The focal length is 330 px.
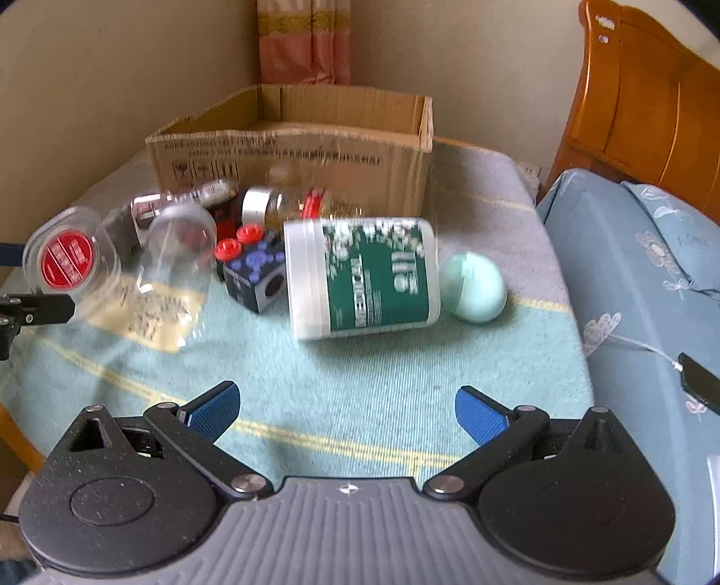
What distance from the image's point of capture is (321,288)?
17.0 centimetres

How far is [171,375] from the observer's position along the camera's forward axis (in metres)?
0.176

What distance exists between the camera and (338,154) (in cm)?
23.0

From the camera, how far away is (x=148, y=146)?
0.238 m

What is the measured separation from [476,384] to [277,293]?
0.138m

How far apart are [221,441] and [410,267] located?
0.446 feet

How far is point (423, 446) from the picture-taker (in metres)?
0.159

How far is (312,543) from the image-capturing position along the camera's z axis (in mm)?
42

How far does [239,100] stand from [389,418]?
16.60 inches

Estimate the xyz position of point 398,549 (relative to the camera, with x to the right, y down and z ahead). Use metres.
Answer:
(0.007, 0.036, 0.041)

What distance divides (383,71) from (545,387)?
107.6cm

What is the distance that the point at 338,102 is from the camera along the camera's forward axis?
1.332 ft

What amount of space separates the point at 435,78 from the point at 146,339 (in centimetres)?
108.8

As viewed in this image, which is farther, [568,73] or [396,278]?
[568,73]

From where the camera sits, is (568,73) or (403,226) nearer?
(403,226)

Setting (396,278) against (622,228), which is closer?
(396,278)

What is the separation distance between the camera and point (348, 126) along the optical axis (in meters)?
0.428

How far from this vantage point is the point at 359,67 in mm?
886

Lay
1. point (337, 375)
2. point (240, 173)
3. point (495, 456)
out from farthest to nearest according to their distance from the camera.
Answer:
point (240, 173)
point (337, 375)
point (495, 456)

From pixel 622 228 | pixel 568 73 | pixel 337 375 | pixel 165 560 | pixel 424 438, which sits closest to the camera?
pixel 165 560

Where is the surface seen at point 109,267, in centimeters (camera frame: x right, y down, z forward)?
(-17.5, -3.0, 19.5)

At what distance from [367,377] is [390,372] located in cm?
1.4

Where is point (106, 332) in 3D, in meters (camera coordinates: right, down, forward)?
(-0.174, 0.017, 0.191)
